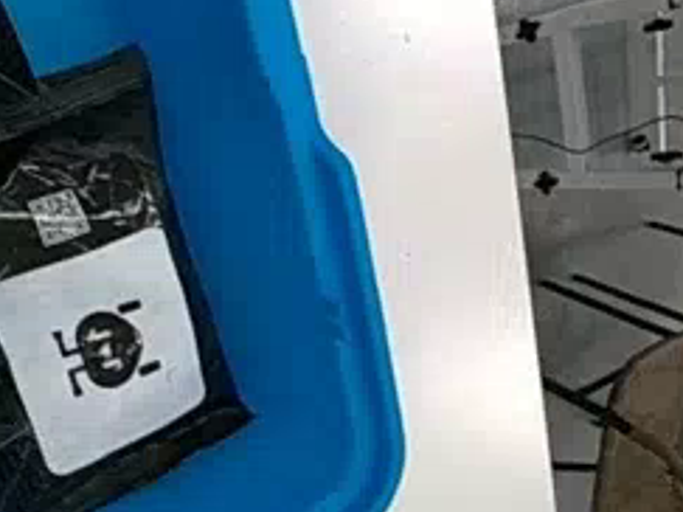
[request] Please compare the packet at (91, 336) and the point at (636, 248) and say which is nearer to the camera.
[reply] The nearer one is the packet at (91, 336).
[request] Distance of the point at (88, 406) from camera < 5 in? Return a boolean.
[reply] False
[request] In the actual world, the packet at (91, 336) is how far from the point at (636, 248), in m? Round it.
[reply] The distance is about 2.28 m.
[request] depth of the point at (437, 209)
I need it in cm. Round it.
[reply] Close to 33 cm.
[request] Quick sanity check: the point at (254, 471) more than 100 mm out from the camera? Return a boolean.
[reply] True
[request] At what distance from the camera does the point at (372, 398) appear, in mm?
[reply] 201 mm, roughly.
